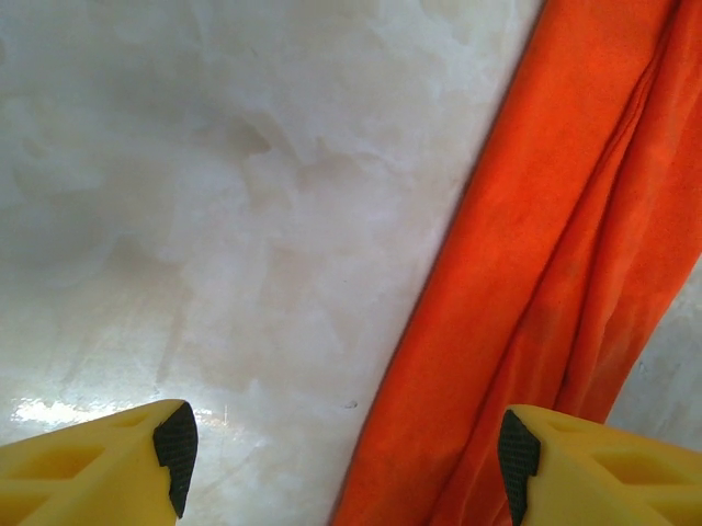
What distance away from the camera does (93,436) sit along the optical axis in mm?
73

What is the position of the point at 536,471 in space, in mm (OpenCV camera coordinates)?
(35, 38, 78)

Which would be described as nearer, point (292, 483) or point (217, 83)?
point (217, 83)

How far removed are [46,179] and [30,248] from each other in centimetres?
1.9

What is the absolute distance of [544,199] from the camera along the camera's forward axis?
0.655 ft

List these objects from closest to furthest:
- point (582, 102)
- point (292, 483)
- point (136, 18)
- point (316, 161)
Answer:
point (136, 18)
point (316, 161)
point (292, 483)
point (582, 102)

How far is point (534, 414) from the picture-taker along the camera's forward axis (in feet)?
0.28

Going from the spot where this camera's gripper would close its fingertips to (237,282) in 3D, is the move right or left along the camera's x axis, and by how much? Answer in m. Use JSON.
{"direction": "left", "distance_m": 0.036}

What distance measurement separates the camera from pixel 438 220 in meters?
0.18

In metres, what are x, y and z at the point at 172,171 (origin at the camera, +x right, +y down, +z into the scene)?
(-0.050, -0.028, 0.126)

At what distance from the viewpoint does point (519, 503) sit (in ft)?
0.28

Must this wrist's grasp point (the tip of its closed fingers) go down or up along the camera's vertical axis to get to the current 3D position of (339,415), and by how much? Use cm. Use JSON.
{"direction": "down", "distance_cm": 2.6}

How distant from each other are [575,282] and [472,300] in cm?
6.4

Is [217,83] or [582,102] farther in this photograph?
[582,102]

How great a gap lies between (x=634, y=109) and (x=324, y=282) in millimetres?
180

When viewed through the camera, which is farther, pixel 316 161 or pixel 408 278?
pixel 408 278

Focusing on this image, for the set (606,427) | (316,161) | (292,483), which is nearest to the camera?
(606,427)

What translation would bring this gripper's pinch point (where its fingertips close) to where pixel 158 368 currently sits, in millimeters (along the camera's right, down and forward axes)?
(-60, -2, 43)

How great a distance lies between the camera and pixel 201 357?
142 millimetres

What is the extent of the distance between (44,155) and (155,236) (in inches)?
1.34

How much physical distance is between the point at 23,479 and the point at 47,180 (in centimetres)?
8.0

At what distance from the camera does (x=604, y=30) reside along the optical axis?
7.60 inches

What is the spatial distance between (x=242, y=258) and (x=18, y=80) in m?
0.07

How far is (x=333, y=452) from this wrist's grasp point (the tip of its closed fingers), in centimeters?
9.5

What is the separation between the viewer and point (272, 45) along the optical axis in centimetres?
13.1

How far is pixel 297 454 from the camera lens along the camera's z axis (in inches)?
6.68

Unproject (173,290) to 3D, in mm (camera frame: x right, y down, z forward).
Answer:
(-53, 8, 134)
